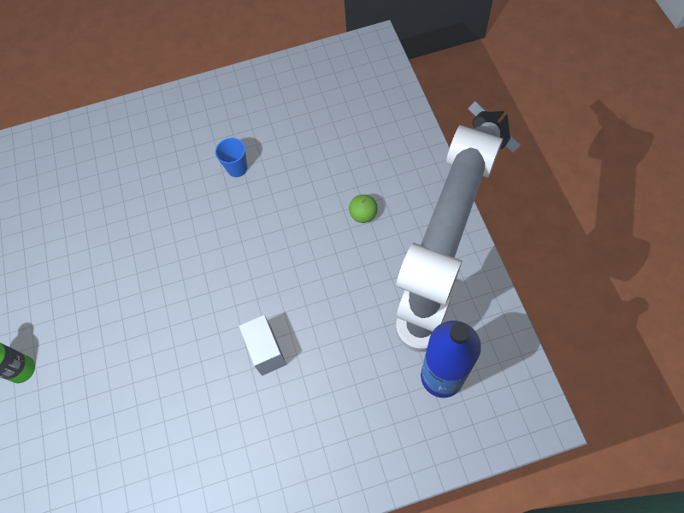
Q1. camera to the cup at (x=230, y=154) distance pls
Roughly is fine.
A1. The cup at (x=230, y=154) sits 1.5 meters from the camera.

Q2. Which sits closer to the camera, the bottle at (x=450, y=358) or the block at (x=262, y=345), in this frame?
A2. In the depth comparison of the bottle at (x=450, y=358) and the block at (x=262, y=345), the closer one is the bottle.

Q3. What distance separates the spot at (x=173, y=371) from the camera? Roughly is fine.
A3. The picture puts the spot at (x=173, y=371) at a depth of 1.3 meters.

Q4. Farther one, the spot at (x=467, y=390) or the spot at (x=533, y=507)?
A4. In this photo, of the spot at (x=467, y=390) and the spot at (x=533, y=507), the more distant one is the spot at (x=533, y=507).

